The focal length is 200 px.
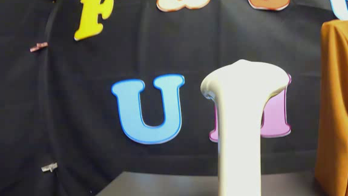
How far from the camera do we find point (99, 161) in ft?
2.882

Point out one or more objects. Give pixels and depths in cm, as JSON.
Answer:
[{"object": "white garment steamer", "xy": [240, 151], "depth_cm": 12.2}]

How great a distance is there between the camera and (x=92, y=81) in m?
0.856

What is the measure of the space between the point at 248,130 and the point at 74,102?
92.0 centimetres

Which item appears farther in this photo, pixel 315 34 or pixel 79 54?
pixel 79 54

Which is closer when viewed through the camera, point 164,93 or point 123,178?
point 123,178

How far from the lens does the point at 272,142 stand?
0.746 m

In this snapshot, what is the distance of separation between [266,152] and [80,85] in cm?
91.7

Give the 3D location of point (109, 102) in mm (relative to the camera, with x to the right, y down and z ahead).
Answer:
(-289, 15, 852)

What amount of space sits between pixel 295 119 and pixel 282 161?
23.5 centimetres

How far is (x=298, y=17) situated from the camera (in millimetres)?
719

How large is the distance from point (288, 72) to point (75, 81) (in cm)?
96.6

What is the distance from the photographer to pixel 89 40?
2.783 feet

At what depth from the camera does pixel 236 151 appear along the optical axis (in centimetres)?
12.2

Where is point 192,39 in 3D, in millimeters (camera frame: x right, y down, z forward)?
(64, -281, 803)

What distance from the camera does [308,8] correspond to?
704 mm

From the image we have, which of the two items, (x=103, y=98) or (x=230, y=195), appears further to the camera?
(x=103, y=98)

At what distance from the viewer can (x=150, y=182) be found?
0.475 meters
